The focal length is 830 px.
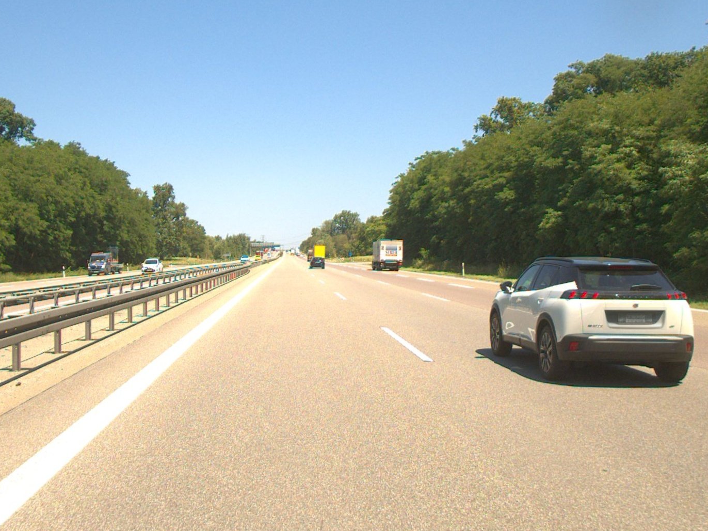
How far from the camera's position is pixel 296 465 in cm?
611

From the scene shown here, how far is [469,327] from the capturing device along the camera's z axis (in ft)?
61.5

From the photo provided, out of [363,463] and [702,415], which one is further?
[702,415]

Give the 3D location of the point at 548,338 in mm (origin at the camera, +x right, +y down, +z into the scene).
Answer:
(2530, 900, 11040)

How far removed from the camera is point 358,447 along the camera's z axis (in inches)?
266

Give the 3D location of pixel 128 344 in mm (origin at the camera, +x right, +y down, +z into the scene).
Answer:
(-3893, 1304, 14237)

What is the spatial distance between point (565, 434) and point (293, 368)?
4749 millimetres

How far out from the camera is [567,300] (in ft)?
34.1

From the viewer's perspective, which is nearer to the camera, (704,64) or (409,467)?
(409,467)

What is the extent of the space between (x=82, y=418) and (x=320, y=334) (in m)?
8.88

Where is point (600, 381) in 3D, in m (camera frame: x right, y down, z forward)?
(2.67, 1.20, 9.22)

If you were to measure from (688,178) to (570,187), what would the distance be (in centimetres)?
2284

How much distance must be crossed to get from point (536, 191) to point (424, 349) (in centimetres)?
5866

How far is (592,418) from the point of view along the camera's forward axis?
8267 mm

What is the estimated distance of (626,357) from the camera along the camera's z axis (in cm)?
892

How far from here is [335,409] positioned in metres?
8.38

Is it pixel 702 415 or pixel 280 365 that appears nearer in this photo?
pixel 702 415

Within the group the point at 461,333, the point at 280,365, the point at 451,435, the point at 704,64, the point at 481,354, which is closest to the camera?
the point at 451,435

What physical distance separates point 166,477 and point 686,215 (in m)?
37.4

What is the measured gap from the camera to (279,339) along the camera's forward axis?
15303 millimetres

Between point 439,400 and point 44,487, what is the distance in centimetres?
467

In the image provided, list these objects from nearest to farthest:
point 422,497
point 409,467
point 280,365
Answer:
point 422,497
point 409,467
point 280,365

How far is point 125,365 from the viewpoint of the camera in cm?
1141
